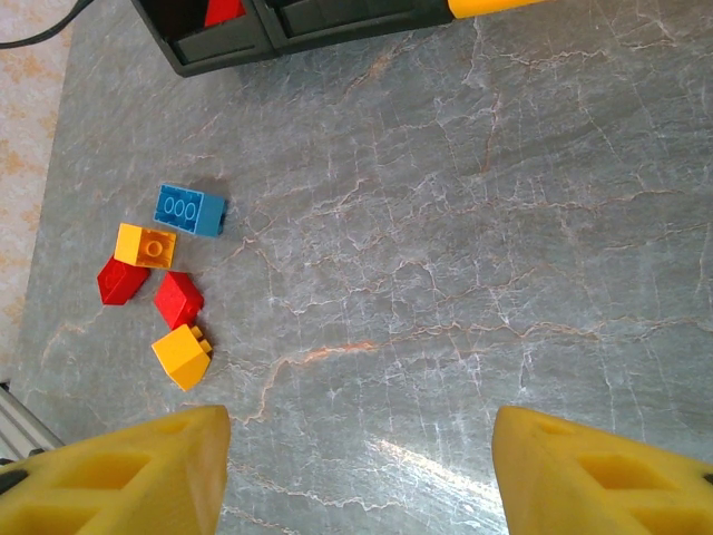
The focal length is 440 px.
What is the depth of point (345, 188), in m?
0.268
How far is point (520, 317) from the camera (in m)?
0.197
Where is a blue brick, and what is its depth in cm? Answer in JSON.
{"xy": [194, 212], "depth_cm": 32.5}
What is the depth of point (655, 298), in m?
0.168
